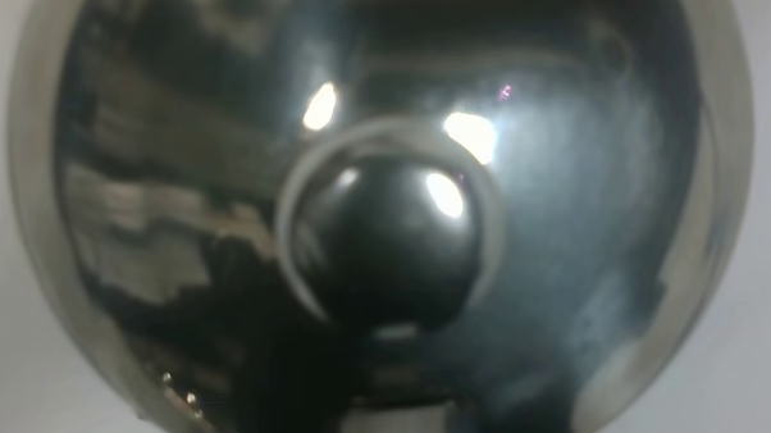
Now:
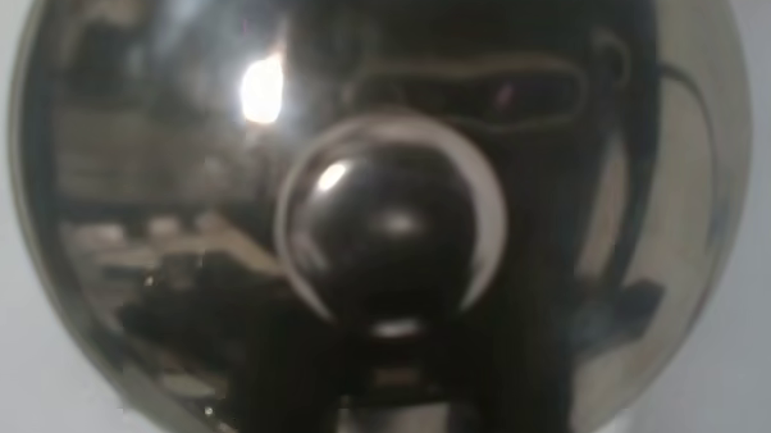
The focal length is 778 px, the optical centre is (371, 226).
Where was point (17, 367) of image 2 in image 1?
out of view
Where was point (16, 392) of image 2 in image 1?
out of view
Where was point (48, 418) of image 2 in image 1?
out of view
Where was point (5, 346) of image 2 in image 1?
out of view
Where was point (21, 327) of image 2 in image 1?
out of view
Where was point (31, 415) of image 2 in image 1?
out of view
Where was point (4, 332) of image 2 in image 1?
out of view
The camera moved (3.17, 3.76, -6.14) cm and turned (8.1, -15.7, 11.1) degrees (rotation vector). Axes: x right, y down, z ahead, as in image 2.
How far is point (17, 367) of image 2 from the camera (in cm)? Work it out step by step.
In image 1: out of view, so can't triangulate
Depth ≈ 25.0 cm
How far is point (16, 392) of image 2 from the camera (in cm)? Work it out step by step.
In image 1: out of view, so can't triangulate
Depth ≈ 25.2 cm
